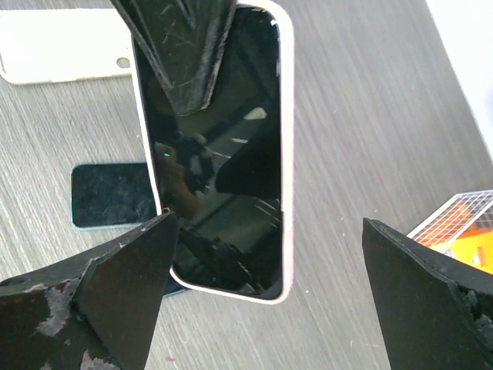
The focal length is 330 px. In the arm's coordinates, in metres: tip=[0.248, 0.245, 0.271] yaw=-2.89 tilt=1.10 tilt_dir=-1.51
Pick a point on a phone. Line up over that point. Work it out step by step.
Phone: at (223, 185)
Spot straight below the gripper: (257, 225)
Gap right in the picture: about -0.017 m
Gap up in the picture: about 0.019 m
Picture right, in the arm's axes = (cos(yaw), sin(yaw)) = (cos(-2.89), sin(-2.89)) = (-0.969, -0.249)
Picture up, in the arm's axes = (-sin(yaw), cos(yaw)) = (0.249, -0.969)
Move = gap right * picture right + gap up * picture up = -0.017 * (-0.969, -0.249) + 0.019 * (0.249, -0.969) = (0.021, -0.014) m
New position = tip + move = (0.248, 0.245) + (0.021, -0.014) = (0.269, 0.231) m
Distance to move = sqrt(0.021^2 + (-0.014)^2) = 0.025 m
Already lined up (within 0.02 m)? 0.025 >= 0.02, so no
